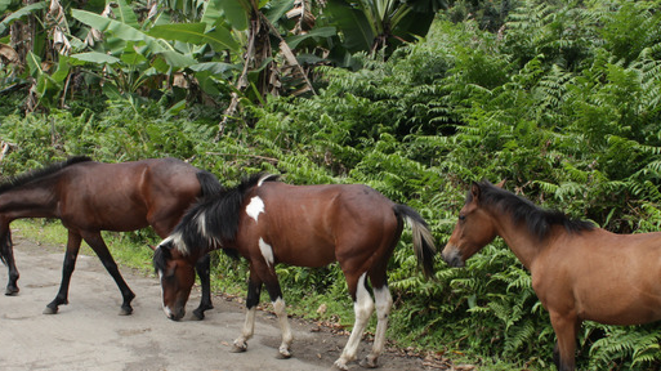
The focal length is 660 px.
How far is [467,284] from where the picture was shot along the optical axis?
592 centimetres

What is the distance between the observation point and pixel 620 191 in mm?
5793

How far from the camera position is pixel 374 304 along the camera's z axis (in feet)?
18.6

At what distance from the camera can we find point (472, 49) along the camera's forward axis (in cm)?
834

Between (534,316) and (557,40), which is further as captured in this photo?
(557,40)

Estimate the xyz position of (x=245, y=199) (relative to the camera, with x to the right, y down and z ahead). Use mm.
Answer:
(-789, 126, 6071)

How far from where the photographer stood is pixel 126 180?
7166 mm

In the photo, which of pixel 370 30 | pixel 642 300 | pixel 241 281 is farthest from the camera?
pixel 370 30

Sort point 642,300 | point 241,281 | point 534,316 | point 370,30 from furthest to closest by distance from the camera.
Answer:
1. point 370,30
2. point 241,281
3. point 534,316
4. point 642,300

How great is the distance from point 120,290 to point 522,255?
4.56 meters

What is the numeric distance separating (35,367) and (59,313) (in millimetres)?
1708

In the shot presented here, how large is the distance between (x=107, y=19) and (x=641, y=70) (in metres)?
9.04

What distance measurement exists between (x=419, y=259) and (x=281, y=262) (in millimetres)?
1279

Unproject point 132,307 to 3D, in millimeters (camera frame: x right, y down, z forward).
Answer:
(-2230, 1367, 7247)

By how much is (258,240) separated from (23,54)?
13.8 m

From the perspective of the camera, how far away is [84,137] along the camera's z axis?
1162cm

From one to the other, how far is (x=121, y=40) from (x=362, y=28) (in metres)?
4.43

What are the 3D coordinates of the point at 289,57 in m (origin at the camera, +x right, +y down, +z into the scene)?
(-0.65, -2.00, 10.42)

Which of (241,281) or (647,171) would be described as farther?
(241,281)

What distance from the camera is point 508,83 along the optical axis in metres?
7.64

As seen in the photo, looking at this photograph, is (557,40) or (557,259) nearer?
(557,259)

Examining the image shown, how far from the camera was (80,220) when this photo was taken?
7.24 meters

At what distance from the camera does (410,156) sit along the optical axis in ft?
26.3
